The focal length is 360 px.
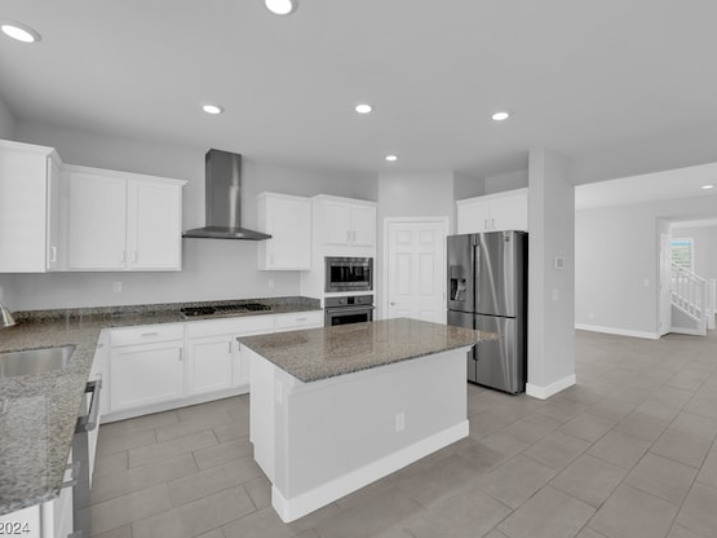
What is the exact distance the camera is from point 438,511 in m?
2.03

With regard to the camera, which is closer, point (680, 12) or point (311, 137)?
point (680, 12)

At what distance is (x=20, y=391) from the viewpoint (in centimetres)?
152

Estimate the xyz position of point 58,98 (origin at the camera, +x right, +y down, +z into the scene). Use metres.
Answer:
(-2.26, -1.29, 2.76)

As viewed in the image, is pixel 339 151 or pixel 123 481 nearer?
pixel 123 481

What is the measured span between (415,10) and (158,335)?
10.6 feet

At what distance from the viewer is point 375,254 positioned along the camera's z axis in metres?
4.79

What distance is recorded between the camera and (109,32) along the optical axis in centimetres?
197

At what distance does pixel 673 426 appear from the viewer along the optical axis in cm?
303

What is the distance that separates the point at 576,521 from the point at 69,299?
434 centimetres

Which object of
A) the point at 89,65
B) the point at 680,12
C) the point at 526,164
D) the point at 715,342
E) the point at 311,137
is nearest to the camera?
the point at 680,12

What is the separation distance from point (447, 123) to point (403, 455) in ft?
8.92

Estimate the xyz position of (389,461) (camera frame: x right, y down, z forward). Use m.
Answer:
(0.21, 1.29, 2.39)

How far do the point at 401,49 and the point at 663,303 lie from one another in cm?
761

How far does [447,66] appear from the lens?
2235mm

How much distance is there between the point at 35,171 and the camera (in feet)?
8.55

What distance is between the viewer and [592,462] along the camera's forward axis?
2.50m

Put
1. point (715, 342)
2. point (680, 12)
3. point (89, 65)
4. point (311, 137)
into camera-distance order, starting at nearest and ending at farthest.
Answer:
point (680, 12), point (89, 65), point (311, 137), point (715, 342)

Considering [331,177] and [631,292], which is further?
[631,292]

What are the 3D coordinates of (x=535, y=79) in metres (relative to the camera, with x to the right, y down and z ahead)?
(1.20, -1.28, 2.37)

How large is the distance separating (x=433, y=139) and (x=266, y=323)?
2.59 metres

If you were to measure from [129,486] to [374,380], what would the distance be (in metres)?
1.67

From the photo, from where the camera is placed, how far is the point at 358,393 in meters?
2.26
